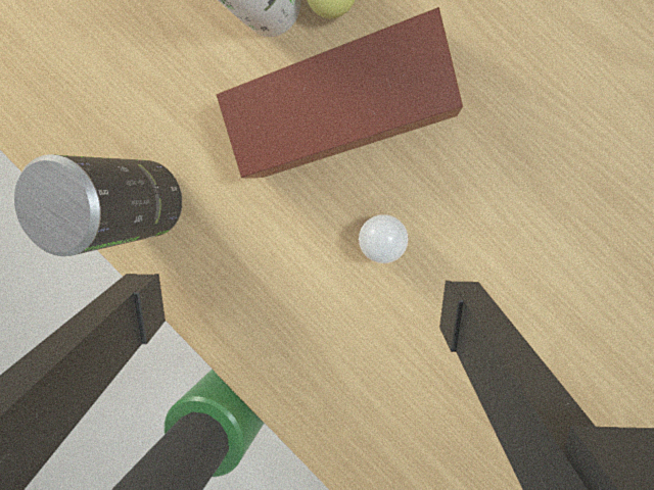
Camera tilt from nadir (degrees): 16
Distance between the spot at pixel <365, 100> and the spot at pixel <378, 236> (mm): 100
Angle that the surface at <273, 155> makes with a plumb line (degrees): 90
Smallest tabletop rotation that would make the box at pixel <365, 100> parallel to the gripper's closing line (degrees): 17
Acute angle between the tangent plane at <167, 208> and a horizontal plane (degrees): 90
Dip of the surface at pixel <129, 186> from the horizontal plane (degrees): 90
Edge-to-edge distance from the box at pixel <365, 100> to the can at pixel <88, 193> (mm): 82
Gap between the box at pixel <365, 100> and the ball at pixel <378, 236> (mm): 59
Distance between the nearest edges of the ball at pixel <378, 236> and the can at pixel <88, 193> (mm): 174
